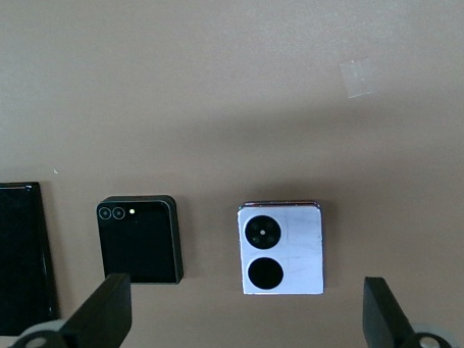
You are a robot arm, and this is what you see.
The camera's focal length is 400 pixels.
How much distance separates the camera from the small squarish black phone?
Answer:
36.3cm.
At which pixel can you see a long slim black slab, and how far away, in centimeters?
Answer:
x=10, y=256, 38.4cm
Measured side to side, is the lilac phone larger than 6cm? (yes/no)
Answer:
Yes.
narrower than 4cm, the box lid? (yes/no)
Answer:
No box lid in this image.
